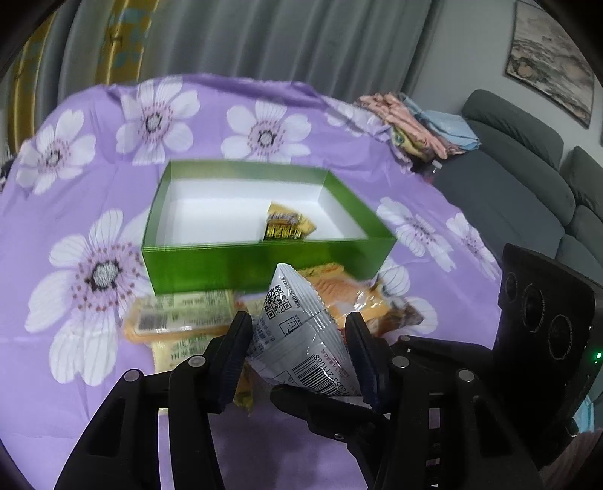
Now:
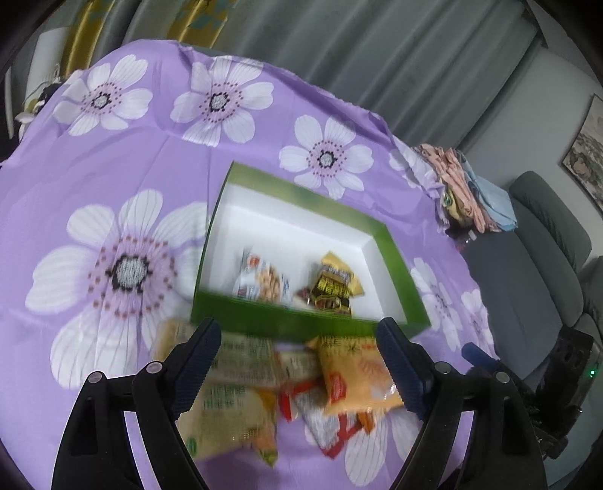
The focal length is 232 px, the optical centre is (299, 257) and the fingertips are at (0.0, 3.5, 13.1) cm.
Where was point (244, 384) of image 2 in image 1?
[204, 329]
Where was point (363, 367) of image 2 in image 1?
[321, 286]
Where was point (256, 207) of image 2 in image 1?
[204, 193]
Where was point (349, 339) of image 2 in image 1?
[307, 268]
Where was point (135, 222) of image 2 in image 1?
[102, 237]
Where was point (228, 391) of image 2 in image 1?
[192, 341]
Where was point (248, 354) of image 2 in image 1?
[207, 305]
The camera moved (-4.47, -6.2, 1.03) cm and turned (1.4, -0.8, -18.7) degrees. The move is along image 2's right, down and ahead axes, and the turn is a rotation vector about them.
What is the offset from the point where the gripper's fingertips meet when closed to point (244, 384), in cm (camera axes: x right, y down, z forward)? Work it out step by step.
Same point in image 1: (204, 329)
Lens distortion: too large to triangulate
Depth ≈ 15.3 cm
Right of the camera ≈ -4.1 cm
Down from the camera ≈ 9.6 cm
Offset = (right, down, depth) − fingertips = (-4.1, 9.6, 15.3) − (0.0, 3.5, 13.1) = (-4.1, 6.1, 2.2) cm
Would the fingertips close on that exact spot? no
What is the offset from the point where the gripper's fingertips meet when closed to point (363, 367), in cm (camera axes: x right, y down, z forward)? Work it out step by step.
Same point in image 1: (321, 286)
Lens distortion: too large to triangulate
Depth ≈ 18.0 cm
Right of the camera ≈ 5.6 cm
Down from the camera ≈ 9.6 cm
Offset = (right, down, depth) − fingertips = (5.6, 9.6, 18.0) − (0.0, 3.5, 13.1) = (5.6, 6.1, 4.9) cm
Would the fingertips close on that exact spot? no
